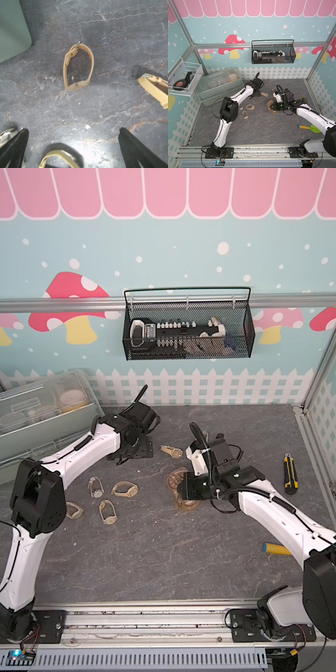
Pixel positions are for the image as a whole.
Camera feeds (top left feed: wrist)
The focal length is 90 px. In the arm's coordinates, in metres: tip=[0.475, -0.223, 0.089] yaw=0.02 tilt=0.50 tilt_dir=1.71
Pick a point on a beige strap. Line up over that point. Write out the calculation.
Beige strap: pixel (58, 157)
Where the gripper would land: (76, 112)
Offset right in the image ≈ -0.033 m
Offset up in the image ≈ -0.080 m
Image right, in the arm's axes = (cos(yaw), sin(yaw)) = (cos(0.02), sin(0.02)) = (1.000, 0.020)
Image up, in the arm's axes = (-sin(yaw), cos(yaw)) = (-0.020, 1.000)
Move = offset right × image right + offset up × image up = -0.033 × (1.000, 0.020) + (-0.080) × (-0.020, 1.000) = (-0.031, -0.081) m
Target = tip + move = (0.475, -0.223) + (-0.031, -0.081) = (0.444, -0.304) m
Length of the move = √((-0.031)² + (-0.081)²) = 0.087 m
Lined up before moving (within 0.02 m)? 0.087 ≥ 0.02, so no
